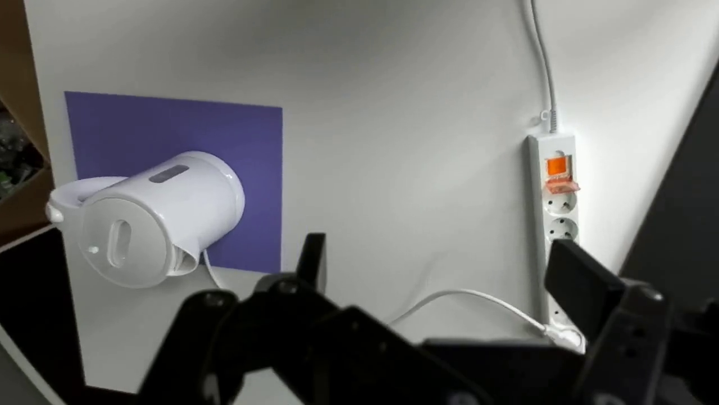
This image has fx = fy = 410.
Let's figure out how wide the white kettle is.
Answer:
Approximately 13.3 centimeters.
